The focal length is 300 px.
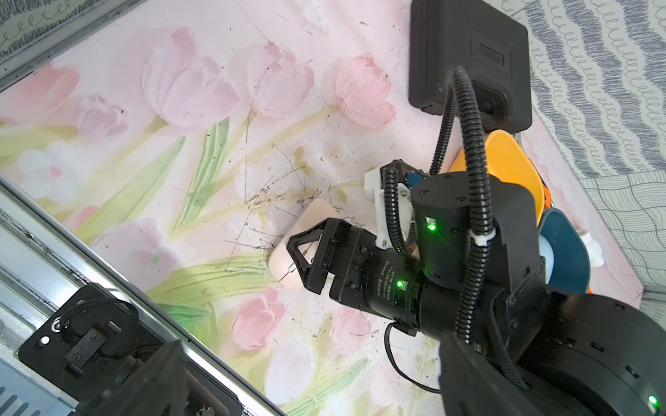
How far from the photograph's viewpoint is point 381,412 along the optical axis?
41.8 cm

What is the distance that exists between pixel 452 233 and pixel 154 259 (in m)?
0.278

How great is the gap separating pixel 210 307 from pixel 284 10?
0.359m

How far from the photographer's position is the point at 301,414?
1.190 ft

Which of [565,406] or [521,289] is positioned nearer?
[565,406]

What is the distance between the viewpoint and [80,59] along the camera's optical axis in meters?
0.272

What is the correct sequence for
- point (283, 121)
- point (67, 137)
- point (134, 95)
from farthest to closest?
point (283, 121), point (134, 95), point (67, 137)

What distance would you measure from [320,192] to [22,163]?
0.982 feet

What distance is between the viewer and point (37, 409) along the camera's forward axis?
239 millimetres

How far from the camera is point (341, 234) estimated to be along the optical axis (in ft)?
0.912

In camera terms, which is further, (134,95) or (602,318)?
(134,95)

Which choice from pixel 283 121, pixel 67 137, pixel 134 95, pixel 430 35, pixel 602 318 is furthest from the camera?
pixel 430 35

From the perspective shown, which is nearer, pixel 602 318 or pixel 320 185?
pixel 602 318

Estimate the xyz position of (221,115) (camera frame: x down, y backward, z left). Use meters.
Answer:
(-0.101, -0.337, 0.131)

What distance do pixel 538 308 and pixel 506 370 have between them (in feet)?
0.167

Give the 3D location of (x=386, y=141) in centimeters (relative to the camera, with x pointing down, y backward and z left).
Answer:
(-9.6, -45.5, -7.9)

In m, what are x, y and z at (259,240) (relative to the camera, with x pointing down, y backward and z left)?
(0.035, -0.351, 0.087)

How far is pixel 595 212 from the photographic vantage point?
0.746 m

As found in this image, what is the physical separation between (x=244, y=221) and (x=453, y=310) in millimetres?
230

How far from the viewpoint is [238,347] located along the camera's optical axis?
0.332 metres

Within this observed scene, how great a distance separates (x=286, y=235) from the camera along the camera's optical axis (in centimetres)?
35.2

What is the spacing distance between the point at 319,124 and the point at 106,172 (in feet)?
0.811

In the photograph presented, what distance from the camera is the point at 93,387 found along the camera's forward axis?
193 millimetres
